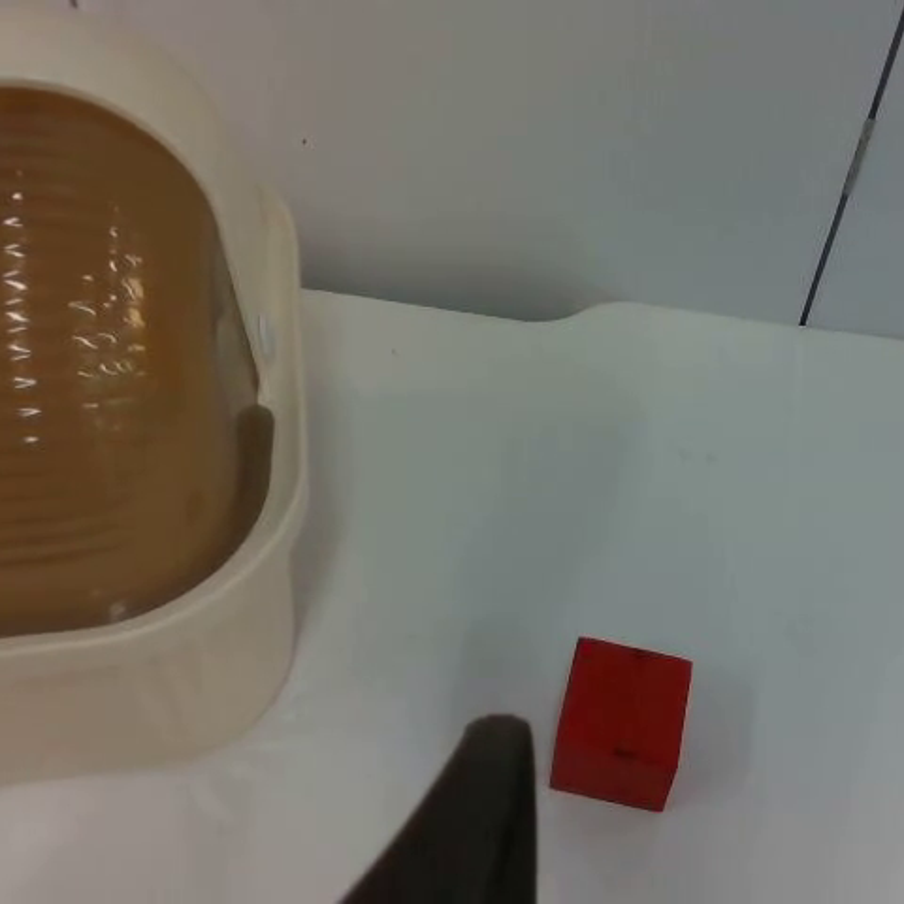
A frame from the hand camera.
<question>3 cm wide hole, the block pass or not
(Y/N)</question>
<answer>N.</answer>
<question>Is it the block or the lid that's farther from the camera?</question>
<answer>The block.</answer>
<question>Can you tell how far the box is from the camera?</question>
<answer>40.5 cm.</answer>
